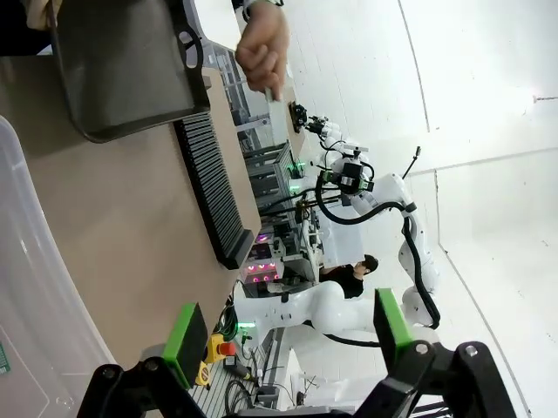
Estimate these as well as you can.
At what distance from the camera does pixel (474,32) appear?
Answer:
3258mm
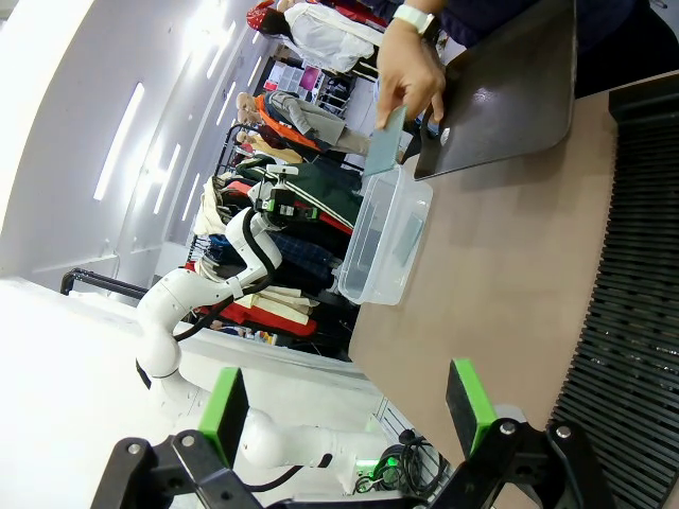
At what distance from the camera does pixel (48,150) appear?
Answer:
1776mm
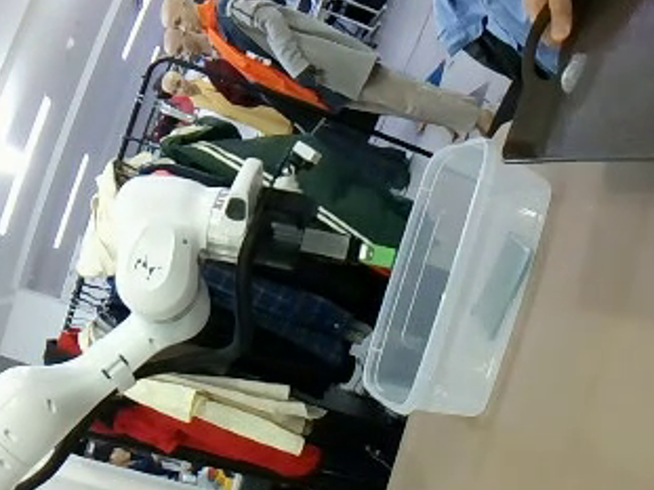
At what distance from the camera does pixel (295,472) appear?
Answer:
2051mm
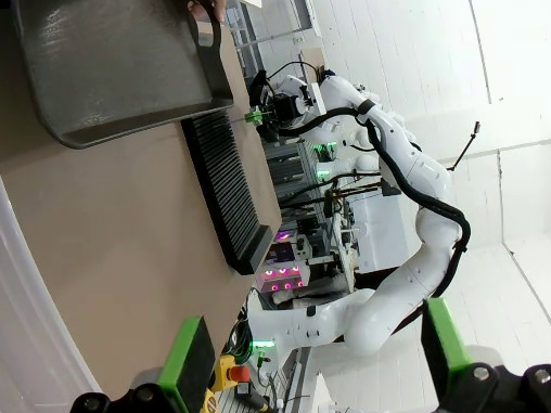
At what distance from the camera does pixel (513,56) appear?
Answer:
3536mm
